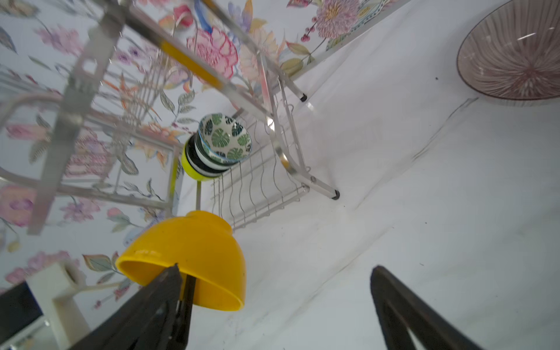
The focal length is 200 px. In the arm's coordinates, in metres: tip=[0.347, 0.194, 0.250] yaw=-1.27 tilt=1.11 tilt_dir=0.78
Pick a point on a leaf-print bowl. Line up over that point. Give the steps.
Leaf-print bowl: at (224, 136)
Spot straight below the gripper: (395, 269)
Offset right in the picture ≈ -0.284 m
Offset up in the picture ≈ 0.276 m
Picture right, in the arm's axes = (cos(yaw), sin(yaw)) = (cos(-1.27), sin(-1.27)) = (0.296, -0.955)
Picture up, in the arm's axes = (-sin(yaw), cos(yaw)) = (0.955, 0.296)
Move = offset right × picture right + offset up × picture up = -0.284 × (0.296, -0.955) + 0.276 × (0.955, 0.296) = (0.180, 0.353) m
Target = tip + move = (0.347, 0.194) + (0.180, 0.353) = (0.527, 0.547) m
Length of the move = √(0.180² + 0.353²) = 0.396 m
Already lined up (within 0.02 m)? 0.396 ≥ 0.02, so no
